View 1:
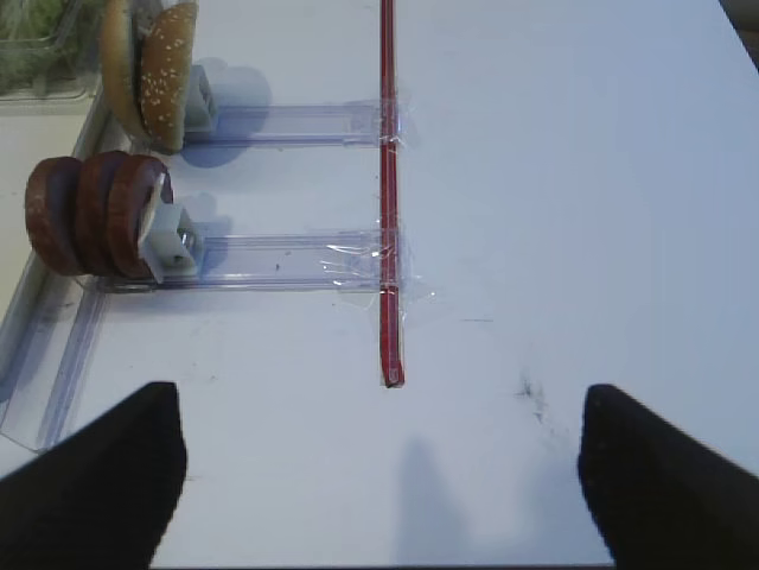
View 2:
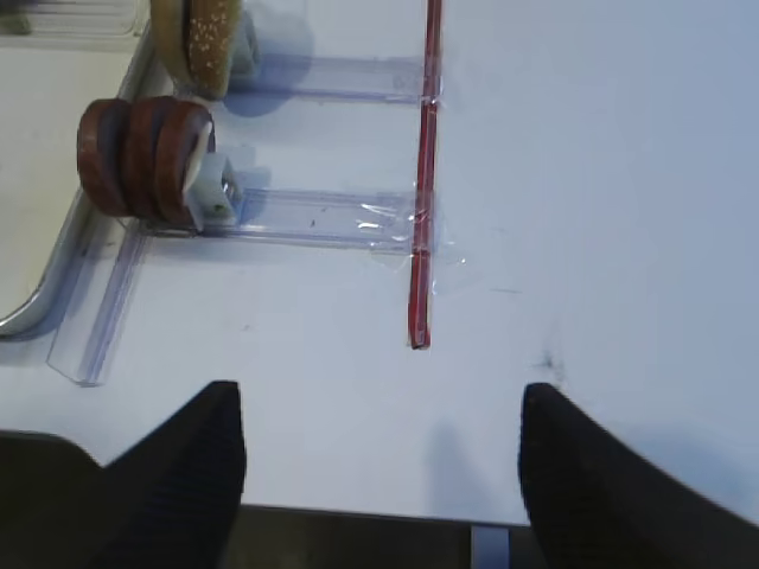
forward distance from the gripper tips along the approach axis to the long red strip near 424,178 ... 256 mm.
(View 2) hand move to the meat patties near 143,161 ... Left: 119 mm; up: 15 mm; forward: 194 mm.
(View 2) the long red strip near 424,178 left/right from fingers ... Right: 27 mm.
